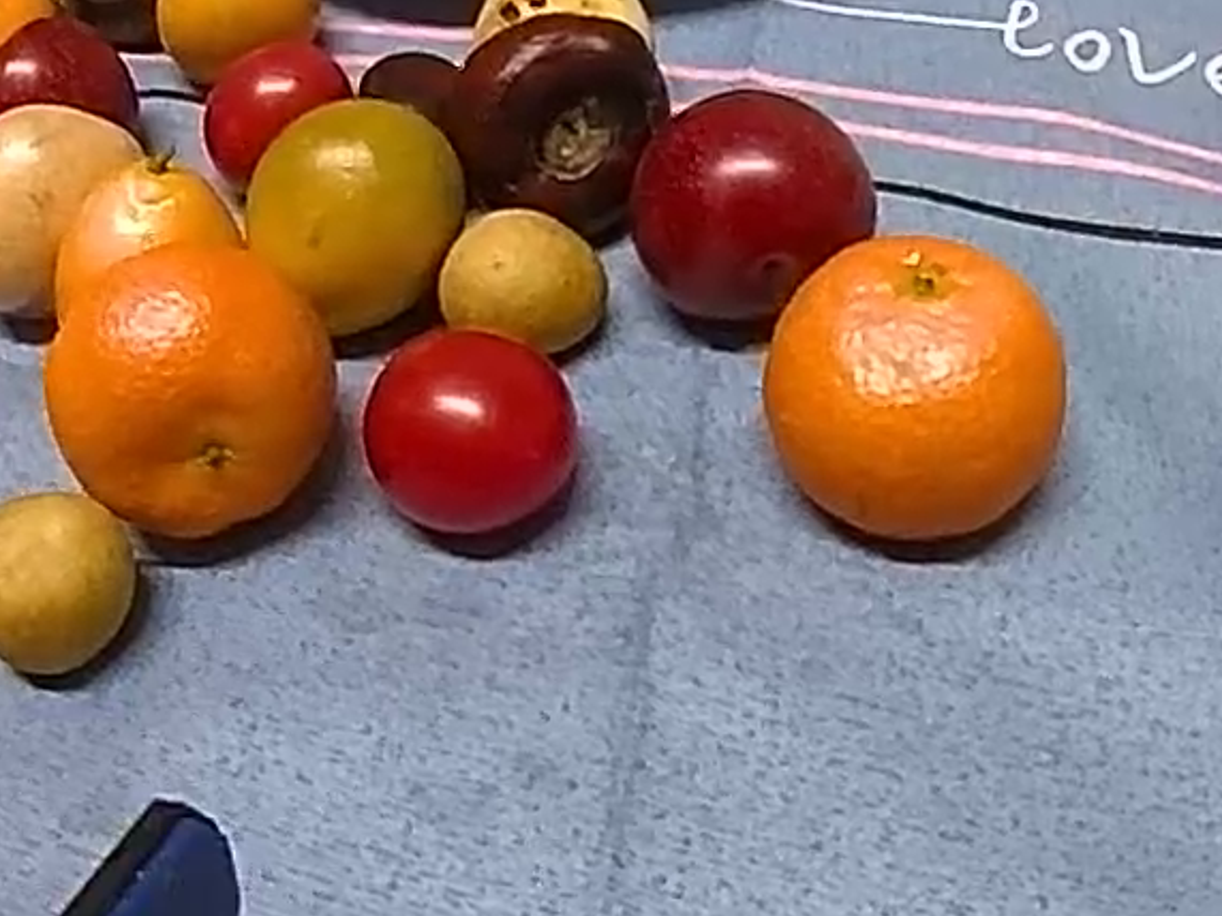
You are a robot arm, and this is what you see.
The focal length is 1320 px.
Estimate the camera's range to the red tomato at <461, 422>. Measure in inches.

7.1 in

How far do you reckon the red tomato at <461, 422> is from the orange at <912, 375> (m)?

0.064 m

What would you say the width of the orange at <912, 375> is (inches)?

1.7 in

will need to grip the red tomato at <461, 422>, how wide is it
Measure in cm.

3.1 cm

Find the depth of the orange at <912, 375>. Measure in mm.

182 mm

